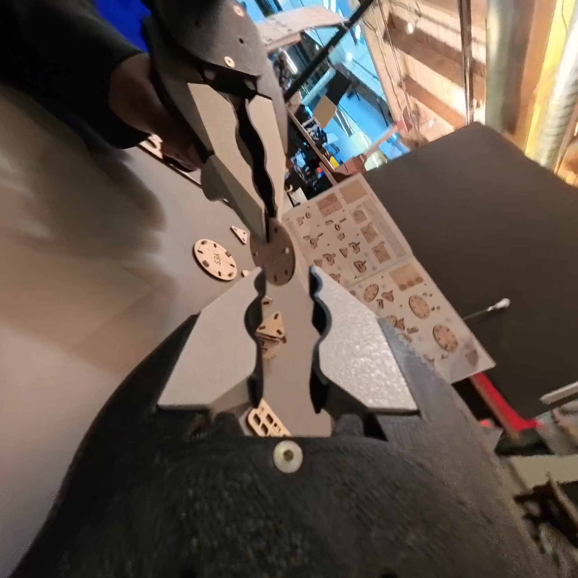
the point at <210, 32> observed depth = 14.7 centimetres
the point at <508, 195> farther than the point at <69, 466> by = 30.0 centimetres
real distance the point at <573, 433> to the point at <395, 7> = 703.8 centimetres
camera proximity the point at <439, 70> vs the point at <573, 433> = the point at <573, 433>
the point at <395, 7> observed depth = 458.8 centimetres
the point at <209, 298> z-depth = 22.1 centimetres
